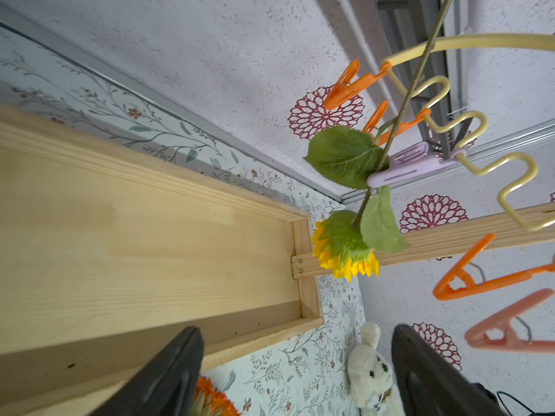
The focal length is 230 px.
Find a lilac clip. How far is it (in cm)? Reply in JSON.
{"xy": [412, 162], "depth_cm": 19.9}
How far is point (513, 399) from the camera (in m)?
0.597
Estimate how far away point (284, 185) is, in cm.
60.3
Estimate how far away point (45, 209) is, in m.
0.229
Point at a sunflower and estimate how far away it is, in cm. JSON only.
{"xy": [343, 253], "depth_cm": 25.3}
